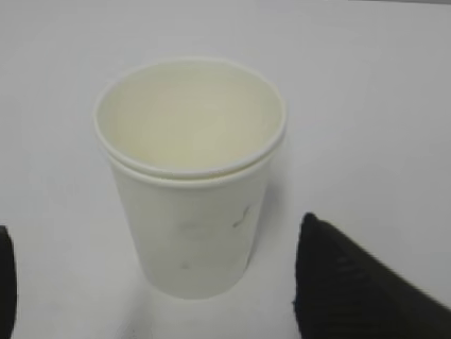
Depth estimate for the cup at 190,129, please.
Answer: 23.4cm
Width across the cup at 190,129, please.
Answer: 6.4cm
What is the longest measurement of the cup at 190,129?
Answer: 10.2cm
